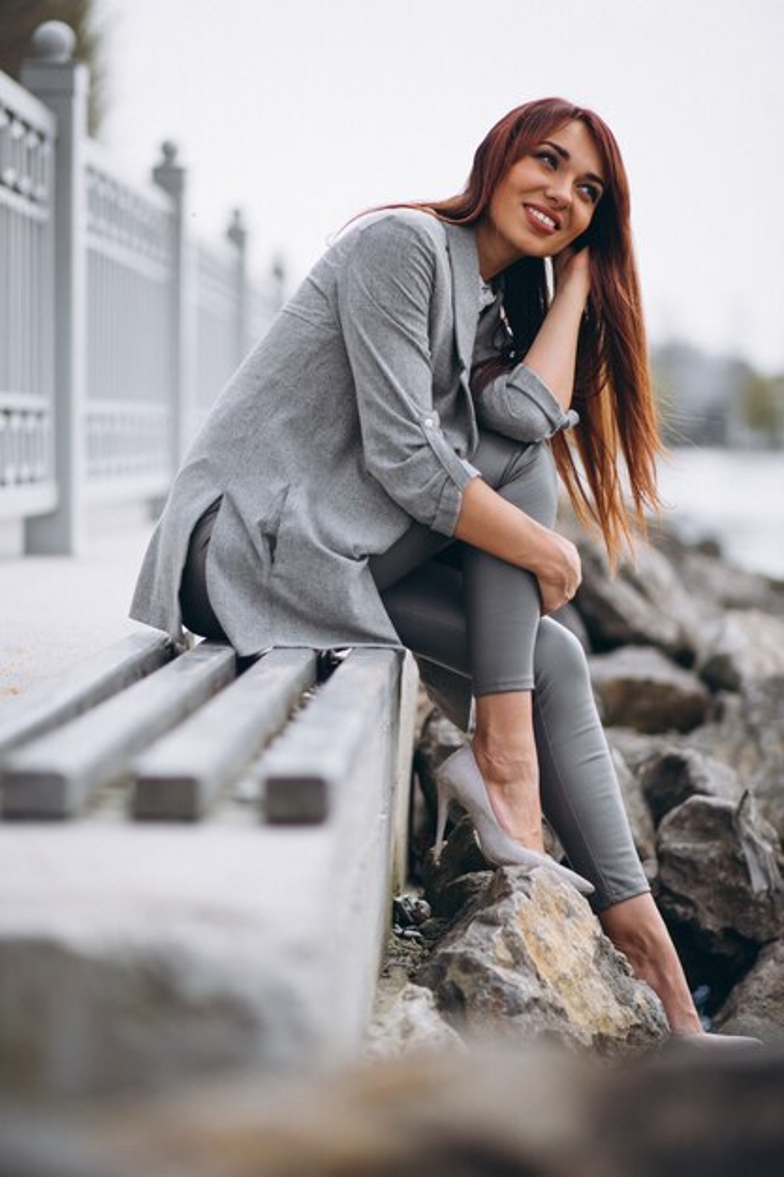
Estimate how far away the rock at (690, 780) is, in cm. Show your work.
Opposite edges: (643, 797), (732, 768)
Real span: about 27.2 cm
Span in pixels = sqrt((732 - 643)^2 + (797 - 768)^2) = 94 px
Focal length: about 1590 px
Depth = focal length * real span / span in pixels = 1590 * 27.2 / 94 = 460.1 cm
